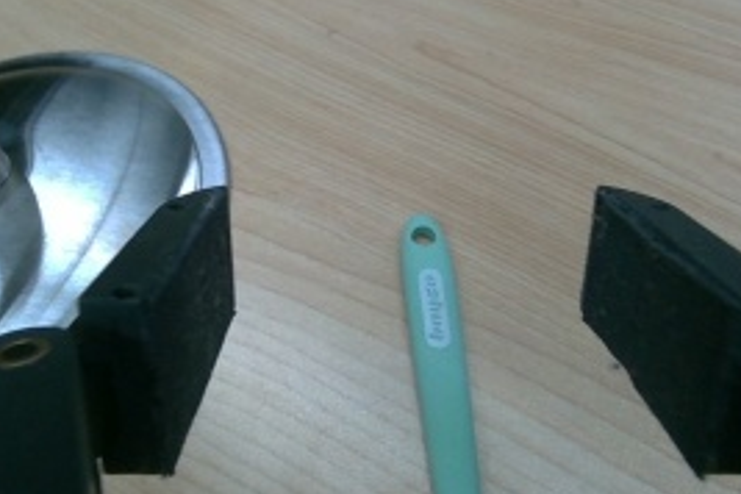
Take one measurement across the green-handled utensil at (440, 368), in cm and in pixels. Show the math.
Physical size ≈ 1.4 cm
Edges: (415, 372), (465, 365)
Apparent size = sqrt((465 - 415)^2 + (372 - 365)^2) = 50 px
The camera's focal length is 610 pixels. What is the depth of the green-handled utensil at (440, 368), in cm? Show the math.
Distance from the camera = focal length * physical size / apparent size = 610 * 1.4 / 50 = 17.1 cm
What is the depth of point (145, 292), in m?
0.07
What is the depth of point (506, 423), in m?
0.16
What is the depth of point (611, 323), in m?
0.10
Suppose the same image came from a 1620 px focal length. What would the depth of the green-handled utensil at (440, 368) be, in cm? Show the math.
Distance from the camera = focal length * physical size / apparent size = 1620 * 1.4 / 50 = 45.4 cm
